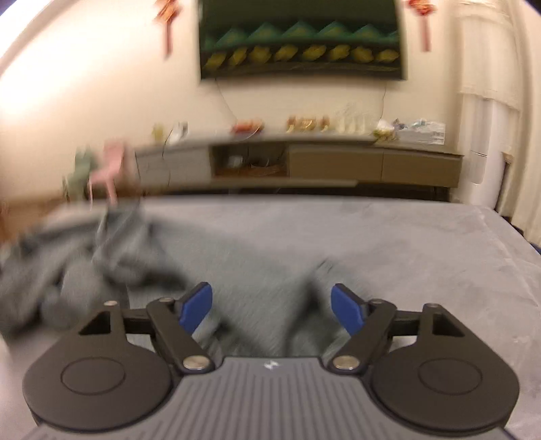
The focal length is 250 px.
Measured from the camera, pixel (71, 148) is 6.3 ft away.
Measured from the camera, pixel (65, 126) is 5.9 ft away.
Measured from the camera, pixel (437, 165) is 4.6 ft away.
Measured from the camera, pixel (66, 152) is 6.4 ft away.
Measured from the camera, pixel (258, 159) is 5.7 ft away.
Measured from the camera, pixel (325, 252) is 1.2 ft away.
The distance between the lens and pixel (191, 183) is 5.5 ft.
